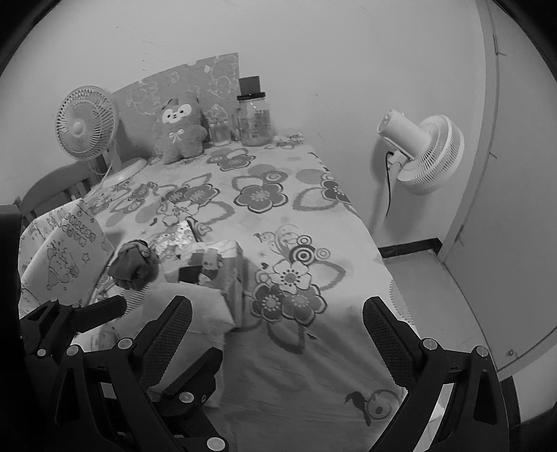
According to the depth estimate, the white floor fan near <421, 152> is 49.4 centimeters from the camera.
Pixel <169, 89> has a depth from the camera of 49.1 centimeters.
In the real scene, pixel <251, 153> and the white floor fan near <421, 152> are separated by 49.4 centimeters, point to point.
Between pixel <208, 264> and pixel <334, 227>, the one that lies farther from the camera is pixel <334, 227>.
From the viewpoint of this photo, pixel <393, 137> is 51.1 centimeters away.
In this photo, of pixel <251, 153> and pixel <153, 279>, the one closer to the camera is pixel <153, 279>.
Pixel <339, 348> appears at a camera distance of 14.7 centimeters.
